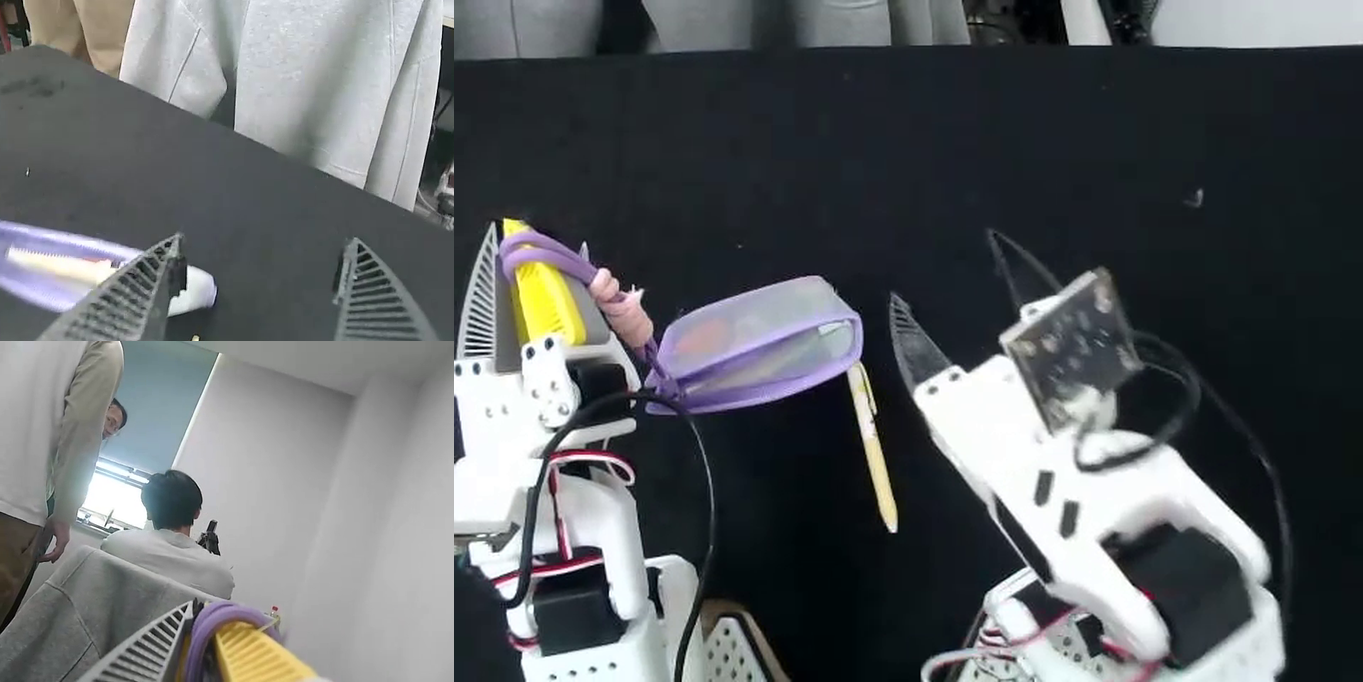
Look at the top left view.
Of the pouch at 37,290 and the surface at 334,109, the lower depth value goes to the pouch at 37,290.
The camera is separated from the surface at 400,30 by twenty-three inches.
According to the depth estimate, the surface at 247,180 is twenty inches from the camera.
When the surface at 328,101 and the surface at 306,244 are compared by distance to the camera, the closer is the surface at 306,244.
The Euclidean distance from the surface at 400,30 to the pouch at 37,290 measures twenty-three inches.
